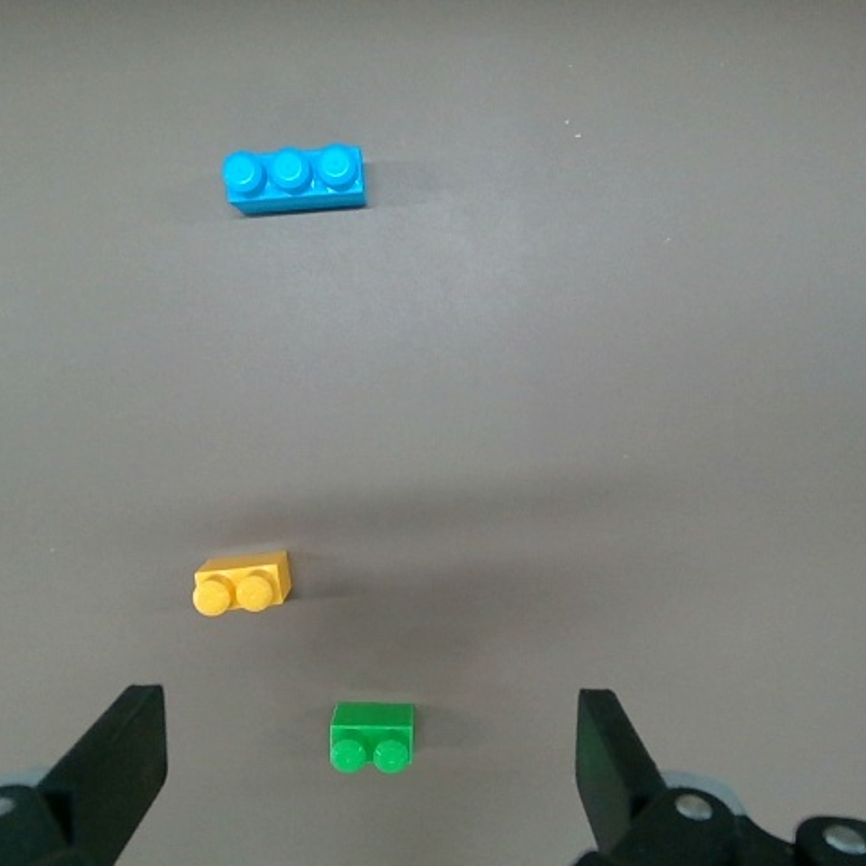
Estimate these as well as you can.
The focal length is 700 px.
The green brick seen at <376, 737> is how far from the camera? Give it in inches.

20.8 inches

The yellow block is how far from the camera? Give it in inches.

19.7 inches

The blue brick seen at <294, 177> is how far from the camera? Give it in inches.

18.5 inches

